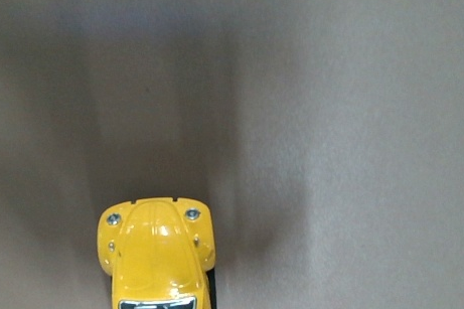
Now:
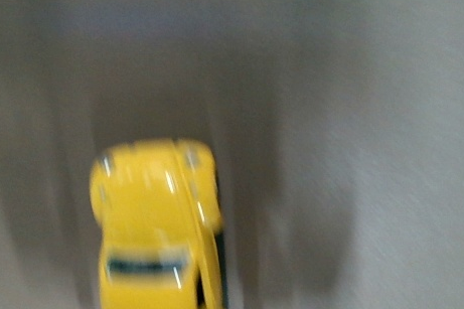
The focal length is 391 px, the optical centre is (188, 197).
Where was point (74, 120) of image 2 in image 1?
[93, 280]
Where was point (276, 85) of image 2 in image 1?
[267, 269]
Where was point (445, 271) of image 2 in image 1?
out of view
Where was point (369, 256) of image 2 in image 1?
out of view
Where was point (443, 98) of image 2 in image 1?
[392, 289]
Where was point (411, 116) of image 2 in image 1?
[368, 300]
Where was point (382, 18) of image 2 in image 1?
[351, 231]
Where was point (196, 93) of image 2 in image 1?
hidden
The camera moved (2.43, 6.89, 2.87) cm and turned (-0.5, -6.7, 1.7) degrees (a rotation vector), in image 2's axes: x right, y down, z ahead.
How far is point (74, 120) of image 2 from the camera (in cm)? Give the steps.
Same point in image 1: (93, 280)
Lens distortion: small
Corrected for the turn = (93, 280) rotated by (0.5, 6.7, -1.7) degrees = (143, 277)
Parallax in y = 277 − 120 = 157 px
Pixels from centre = 277 − 197 = 80 px
Depth = (focal length × move down − pixels from centre × move ahead) / parallax = (391 × 6.89 − 80 × 2.87) / 157 = (2693.99 − 229.6) / 157 = 2464.39 / 157 = 15.7 cm
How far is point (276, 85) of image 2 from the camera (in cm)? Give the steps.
Same point in image 1: (267, 269)
Lens distortion: small
Corrected for the turn = (267, 269) rotated by (0.5, 6.7, -1.7) degrees = (318, 265)
Parallax in y = 265 − 85 = 180 px
Pixels from centre = 265 − 197 = 68 px
Depth = (focal length × move down − pixels from centre × move ahead) / parallax = (391 × 6.89 − 68 × 2.87) / 180 = (2693.99 − 195.16) / 180 = 2498.83 / 180 = 13.9 cm
